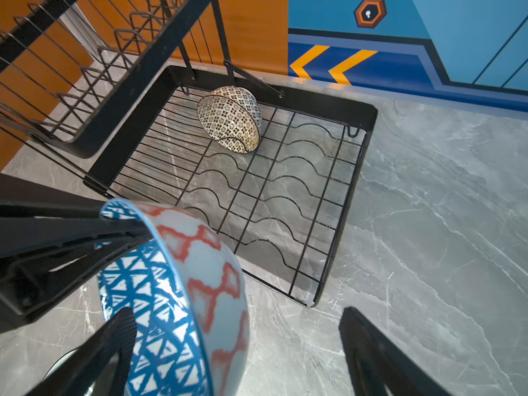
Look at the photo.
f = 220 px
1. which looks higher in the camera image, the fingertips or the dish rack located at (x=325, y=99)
the dish rack located at (x=325, y=99)
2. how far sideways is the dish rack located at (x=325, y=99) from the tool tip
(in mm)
140 mm to the right
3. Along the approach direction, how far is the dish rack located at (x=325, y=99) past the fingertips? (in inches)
12.7 in
